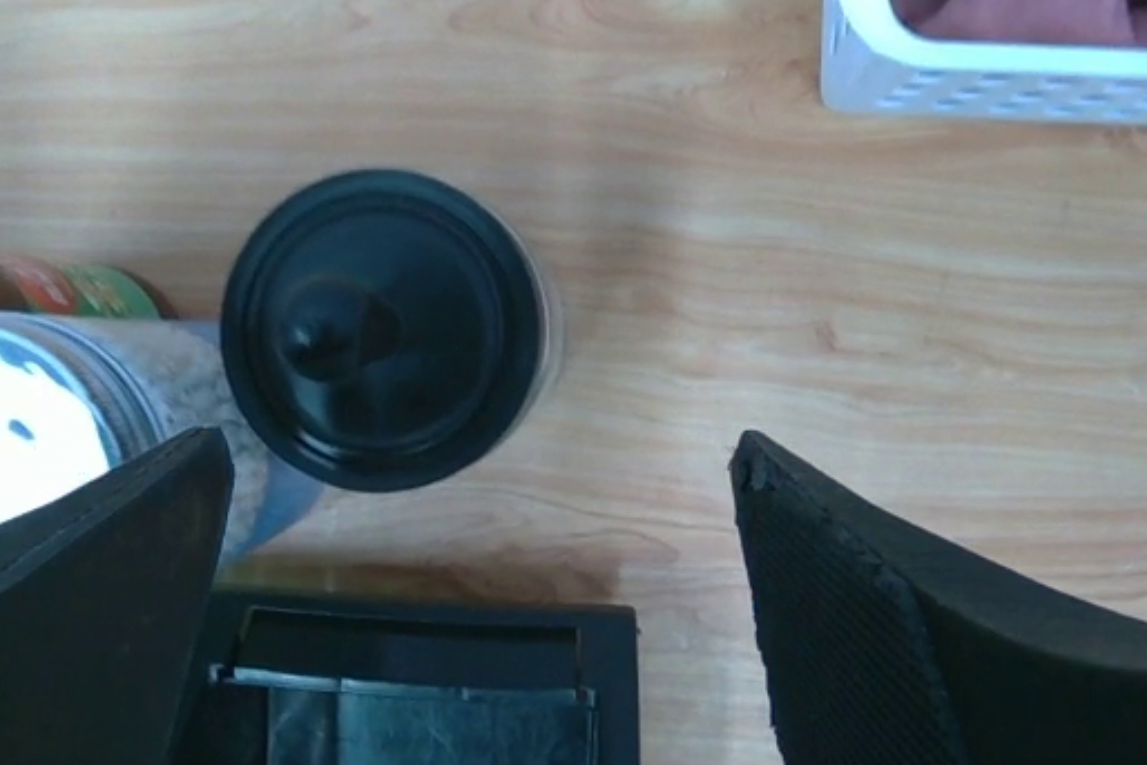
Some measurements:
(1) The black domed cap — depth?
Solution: 17.8 cm
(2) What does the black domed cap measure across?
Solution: 6.2 cm
